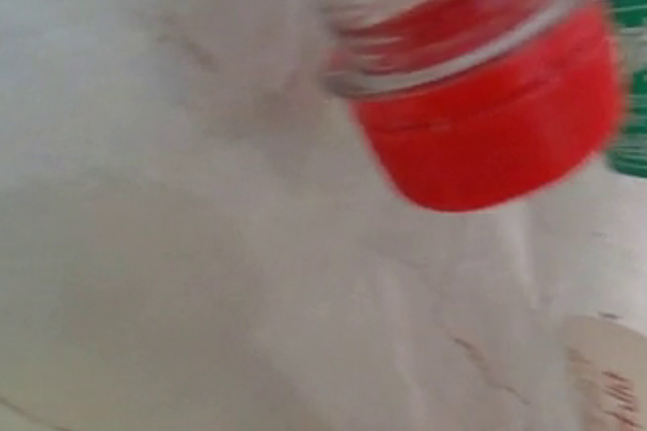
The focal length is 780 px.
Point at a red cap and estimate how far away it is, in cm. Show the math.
Position in the image: (467, 141)
Edge pixels: (384, 169), (619, 70)
Span in the image = √((619 − 384)² + (169 − 70)²) = 255 px
Physical span ≈ 2.7 cm
Depth = focal length × physical span ÷ span in the image = 780 × 2.7 ÷ 255 = 8.3 cm
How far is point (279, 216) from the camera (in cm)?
11.1
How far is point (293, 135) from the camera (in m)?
0.11
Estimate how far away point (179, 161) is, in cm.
10.0
